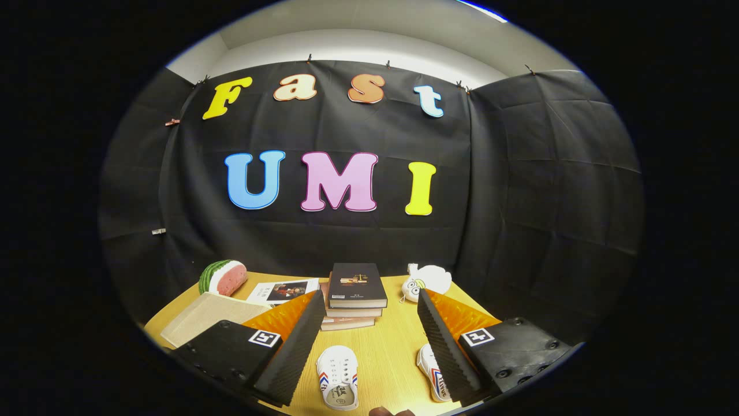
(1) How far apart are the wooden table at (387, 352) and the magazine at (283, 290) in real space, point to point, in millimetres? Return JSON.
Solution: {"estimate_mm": 413}
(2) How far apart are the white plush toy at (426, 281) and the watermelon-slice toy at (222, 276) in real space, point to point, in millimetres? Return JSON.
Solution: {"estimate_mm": 751}
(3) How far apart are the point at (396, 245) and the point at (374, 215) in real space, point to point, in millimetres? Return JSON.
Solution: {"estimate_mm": 222}
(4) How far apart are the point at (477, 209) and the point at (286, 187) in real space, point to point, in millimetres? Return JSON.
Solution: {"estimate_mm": 1064}
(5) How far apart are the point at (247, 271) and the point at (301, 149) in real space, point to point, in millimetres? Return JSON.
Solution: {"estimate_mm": 771}
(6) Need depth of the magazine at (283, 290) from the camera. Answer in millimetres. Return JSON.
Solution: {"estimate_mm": 555}
